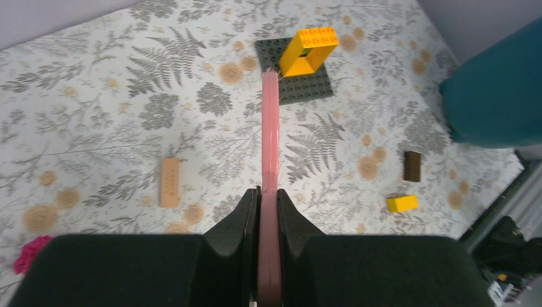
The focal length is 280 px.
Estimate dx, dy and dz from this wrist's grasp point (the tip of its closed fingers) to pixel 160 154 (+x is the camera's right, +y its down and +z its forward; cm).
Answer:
(-17.6, -2.2, 28.5)

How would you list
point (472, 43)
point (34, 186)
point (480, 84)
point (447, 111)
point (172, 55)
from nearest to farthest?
point (34, 186)
point (172, 55)
point (480, 84)
point (447, 111)
point (472, 43)

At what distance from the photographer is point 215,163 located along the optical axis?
0.46 metres

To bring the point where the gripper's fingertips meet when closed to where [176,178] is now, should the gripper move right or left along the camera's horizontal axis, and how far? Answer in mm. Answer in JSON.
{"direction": "left", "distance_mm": 146}

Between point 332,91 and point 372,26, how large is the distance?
0.20 m

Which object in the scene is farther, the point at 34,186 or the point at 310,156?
the point at 310,156

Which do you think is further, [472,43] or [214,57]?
[472,43]

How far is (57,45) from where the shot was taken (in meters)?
0.42

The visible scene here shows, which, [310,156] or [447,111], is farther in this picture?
[447,111]

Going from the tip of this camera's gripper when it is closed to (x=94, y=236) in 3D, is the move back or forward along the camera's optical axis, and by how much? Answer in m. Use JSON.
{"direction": "back", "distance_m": 0.114}

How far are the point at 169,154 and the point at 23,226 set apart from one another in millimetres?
211

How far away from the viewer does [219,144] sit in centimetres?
46.4

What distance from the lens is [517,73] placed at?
454 mm

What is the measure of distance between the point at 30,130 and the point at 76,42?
0.15 meters

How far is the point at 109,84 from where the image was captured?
0.43 metres

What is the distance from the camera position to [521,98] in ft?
1.49

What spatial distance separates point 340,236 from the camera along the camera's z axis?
0.04 meters

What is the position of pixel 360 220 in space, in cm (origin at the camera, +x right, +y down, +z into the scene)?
(16.4, 11.9, 51.3)

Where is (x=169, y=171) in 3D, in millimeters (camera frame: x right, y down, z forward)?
(-159, 23, 422)

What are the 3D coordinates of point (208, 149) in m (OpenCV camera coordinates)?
(-0.107, -0.012, 0.457)

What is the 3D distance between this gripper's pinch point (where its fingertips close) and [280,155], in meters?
0.34

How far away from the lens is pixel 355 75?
0.57 m

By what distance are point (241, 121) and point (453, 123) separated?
45.8 centimetres

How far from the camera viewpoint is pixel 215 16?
0.50m

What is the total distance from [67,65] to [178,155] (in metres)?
0.21

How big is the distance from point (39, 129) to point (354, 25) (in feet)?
1.98

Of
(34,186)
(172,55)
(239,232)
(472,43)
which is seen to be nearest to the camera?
(239,232)
